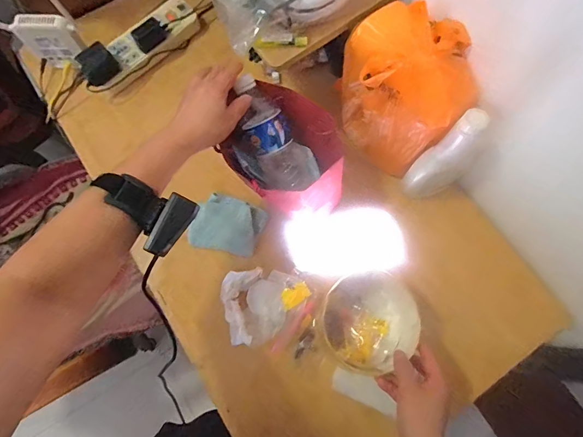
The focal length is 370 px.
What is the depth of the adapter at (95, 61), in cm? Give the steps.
Opposite edges: (85, 49), (109, 81)
Physical span ≈ 7.3 cm
Apparent span = √((109 - 85)² + (81 - 49)²) = 40 px
Depth = focal length × physical span / apparent span = 370 × 7.3 / 40 = 67.5 cm
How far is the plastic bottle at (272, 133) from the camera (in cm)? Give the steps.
Opposite edges: (234, 85), (308, 187)
Physical span ≈ 19.2 cm
Apparent span = √((308 - 234)² + (187 - 85)²) = 126 px
Depth = focal length × physical span / apparent span = 370 × 19.2 / 126 = 56.4 cm
